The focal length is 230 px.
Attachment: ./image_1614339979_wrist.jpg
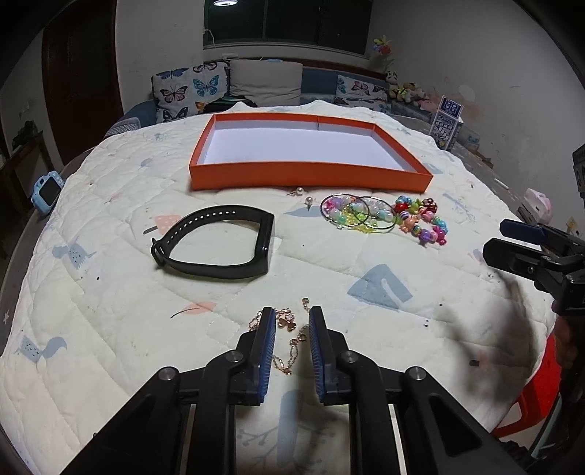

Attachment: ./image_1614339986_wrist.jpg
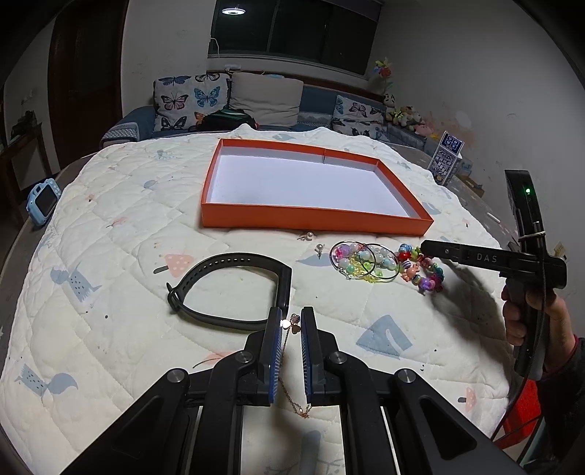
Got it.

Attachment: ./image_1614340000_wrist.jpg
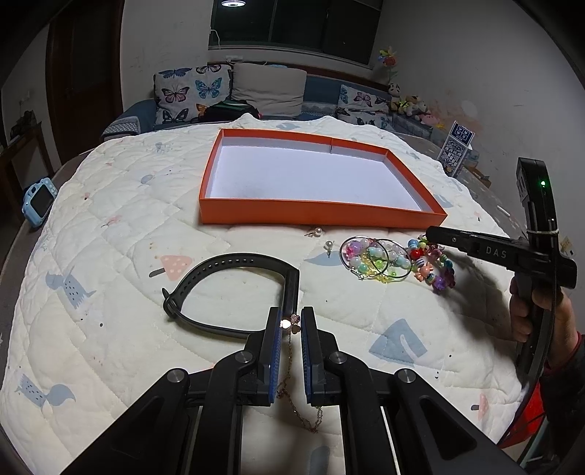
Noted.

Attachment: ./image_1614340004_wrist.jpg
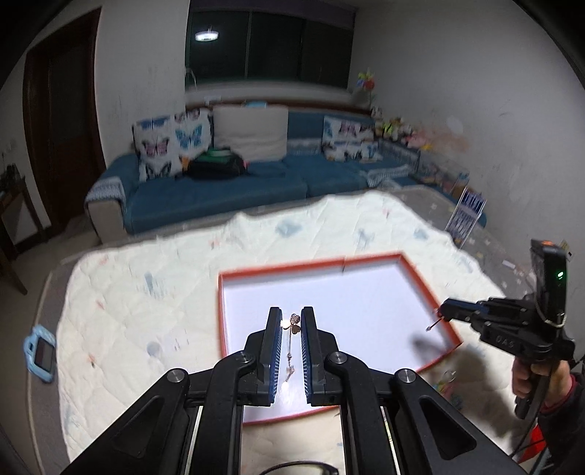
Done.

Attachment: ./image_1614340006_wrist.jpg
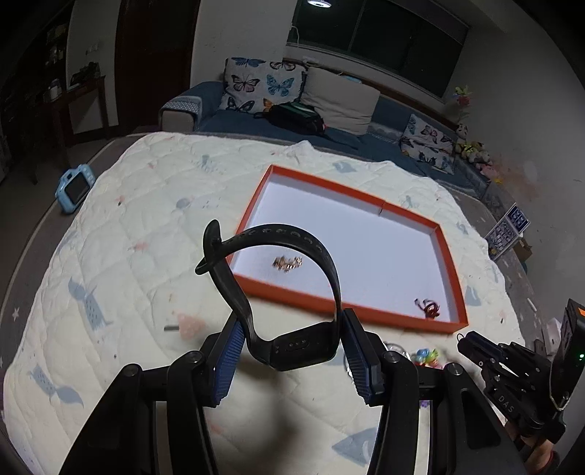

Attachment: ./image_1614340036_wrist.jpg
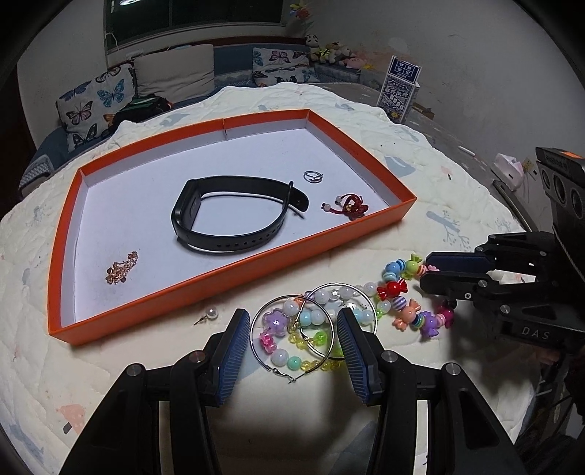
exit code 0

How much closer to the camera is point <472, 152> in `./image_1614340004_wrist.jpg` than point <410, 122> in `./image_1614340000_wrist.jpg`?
0.397 m.
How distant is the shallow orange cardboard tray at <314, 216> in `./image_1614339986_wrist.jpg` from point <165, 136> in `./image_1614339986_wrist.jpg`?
About 1.537 m.
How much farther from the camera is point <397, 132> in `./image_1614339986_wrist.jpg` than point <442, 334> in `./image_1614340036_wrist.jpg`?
1.769 m.
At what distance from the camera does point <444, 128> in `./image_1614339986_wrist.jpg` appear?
About 1.546 m.
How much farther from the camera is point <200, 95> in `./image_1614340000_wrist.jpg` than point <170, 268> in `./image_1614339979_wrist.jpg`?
1.108 m.
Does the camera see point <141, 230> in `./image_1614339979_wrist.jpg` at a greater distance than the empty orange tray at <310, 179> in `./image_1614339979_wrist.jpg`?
Nope.
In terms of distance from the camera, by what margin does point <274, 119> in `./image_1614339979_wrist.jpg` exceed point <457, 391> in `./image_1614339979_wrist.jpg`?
About 0.229 m.
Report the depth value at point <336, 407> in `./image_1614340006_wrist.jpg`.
About 0.163 m.
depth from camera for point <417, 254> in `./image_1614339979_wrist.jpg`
About 0.188 m.
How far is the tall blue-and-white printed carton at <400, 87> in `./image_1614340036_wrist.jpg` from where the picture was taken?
About 0.300 m.
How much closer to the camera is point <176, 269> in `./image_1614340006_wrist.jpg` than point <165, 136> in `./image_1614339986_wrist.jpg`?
0.998 m.
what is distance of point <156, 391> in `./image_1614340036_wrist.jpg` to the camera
About 0.059 m.
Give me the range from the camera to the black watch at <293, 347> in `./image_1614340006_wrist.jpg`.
About 0.130 m.
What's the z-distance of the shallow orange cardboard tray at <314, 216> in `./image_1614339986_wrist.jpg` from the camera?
About 0.233 m.
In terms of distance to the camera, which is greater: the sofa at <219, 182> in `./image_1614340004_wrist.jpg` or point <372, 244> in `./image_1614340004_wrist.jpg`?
The sofa at <219, 182> in `./image_1614340004_wrist.jpg`.
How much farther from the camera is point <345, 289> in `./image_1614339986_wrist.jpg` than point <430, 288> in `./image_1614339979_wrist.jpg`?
0.038 m.
